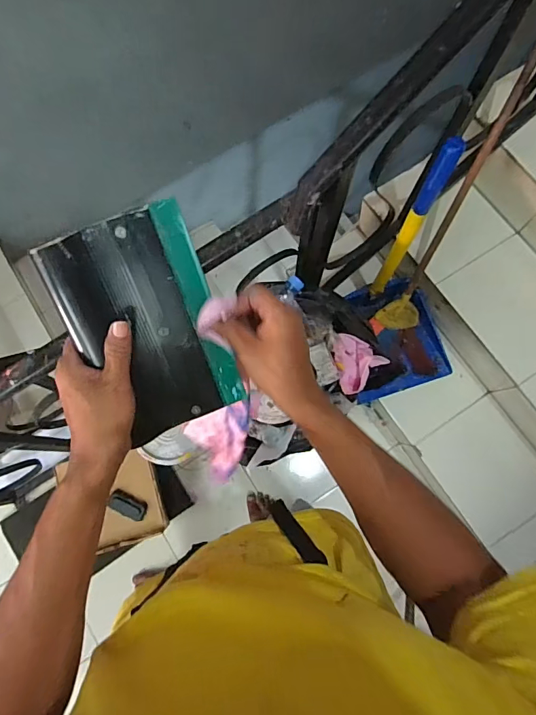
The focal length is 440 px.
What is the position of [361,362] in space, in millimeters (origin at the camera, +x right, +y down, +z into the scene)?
(183, 7, 901)

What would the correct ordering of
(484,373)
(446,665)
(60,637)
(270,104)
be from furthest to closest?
(270,104) → (484,373) → (60,637) → (446,665)

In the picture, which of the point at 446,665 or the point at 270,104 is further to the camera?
the point at 270,104

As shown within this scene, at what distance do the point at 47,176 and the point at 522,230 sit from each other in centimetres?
192.3

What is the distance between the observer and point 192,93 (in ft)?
6.854

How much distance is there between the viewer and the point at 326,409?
16.04 inches

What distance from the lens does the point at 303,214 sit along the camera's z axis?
70.5 centimetres

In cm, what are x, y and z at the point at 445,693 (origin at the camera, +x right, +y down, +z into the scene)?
(9.3, 17.8, 24.5)

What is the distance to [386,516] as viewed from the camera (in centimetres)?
40.5

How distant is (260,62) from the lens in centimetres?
208.6

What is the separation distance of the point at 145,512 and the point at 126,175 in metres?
1.722

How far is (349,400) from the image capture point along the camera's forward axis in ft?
3.046

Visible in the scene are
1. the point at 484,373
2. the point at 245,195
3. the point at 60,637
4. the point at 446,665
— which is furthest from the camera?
the point at 245,195

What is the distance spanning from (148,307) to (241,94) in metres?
2.193

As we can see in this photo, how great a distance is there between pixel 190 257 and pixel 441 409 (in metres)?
1.092

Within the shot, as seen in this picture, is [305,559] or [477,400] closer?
[305,559]

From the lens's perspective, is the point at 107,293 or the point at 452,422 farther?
the point at 452,422

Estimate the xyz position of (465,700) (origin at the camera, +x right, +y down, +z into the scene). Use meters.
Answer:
(0.103, 0.180, 0.243)

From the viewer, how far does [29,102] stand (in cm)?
173.8

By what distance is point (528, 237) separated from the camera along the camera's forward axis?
1163 millimetres

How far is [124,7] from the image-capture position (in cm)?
169.6

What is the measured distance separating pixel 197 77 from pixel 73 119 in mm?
608

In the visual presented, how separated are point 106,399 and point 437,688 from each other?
0.295m
